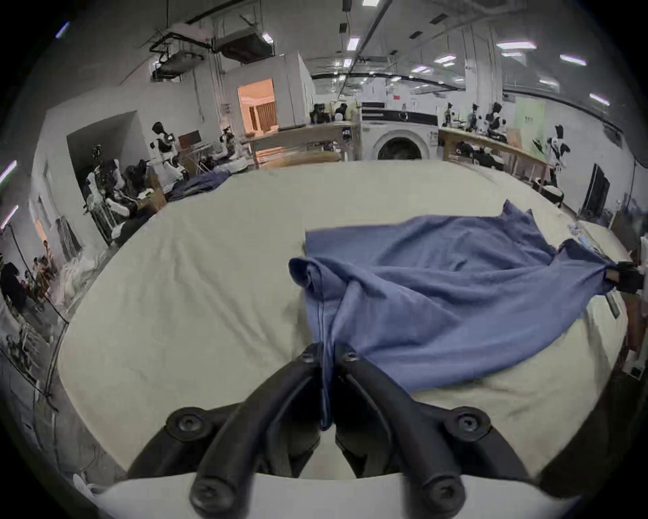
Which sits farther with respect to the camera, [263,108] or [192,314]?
[263,108]

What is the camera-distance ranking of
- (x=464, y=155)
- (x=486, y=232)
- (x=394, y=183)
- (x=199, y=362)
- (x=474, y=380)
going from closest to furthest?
(x=474, y=380) → (x=199, y=362) → (x=486, y=232) → (x=394, y=183) → (x=464, y=155)

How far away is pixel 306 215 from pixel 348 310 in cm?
31.6

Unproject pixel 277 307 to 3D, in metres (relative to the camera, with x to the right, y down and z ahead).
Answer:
(-0.066, 0.067, 0.262)

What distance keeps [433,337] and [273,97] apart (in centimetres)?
664.2

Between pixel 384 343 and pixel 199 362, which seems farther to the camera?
pixel 199 362

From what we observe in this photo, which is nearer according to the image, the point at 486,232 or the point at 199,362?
the point at 199,362

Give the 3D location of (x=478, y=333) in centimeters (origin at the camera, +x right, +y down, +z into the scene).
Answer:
(16.6, 8.0, 15.5)

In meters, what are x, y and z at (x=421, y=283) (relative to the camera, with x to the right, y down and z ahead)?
(0.122, 0.030, 0.223)

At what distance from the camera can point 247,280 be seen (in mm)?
305

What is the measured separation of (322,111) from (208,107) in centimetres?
424.4

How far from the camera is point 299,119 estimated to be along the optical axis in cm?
472.0

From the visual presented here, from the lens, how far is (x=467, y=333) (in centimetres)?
15.9

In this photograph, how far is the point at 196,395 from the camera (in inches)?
6.35

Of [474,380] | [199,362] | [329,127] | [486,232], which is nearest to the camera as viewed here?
[474,380]

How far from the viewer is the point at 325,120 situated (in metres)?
2.126

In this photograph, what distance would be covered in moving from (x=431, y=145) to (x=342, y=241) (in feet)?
4.449

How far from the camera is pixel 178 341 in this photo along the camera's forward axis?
8.54 inches

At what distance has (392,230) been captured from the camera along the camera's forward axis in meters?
0.326

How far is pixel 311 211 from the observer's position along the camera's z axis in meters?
0.468

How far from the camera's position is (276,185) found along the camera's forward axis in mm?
665

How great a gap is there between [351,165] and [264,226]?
0.592 m

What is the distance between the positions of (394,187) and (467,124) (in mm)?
5511
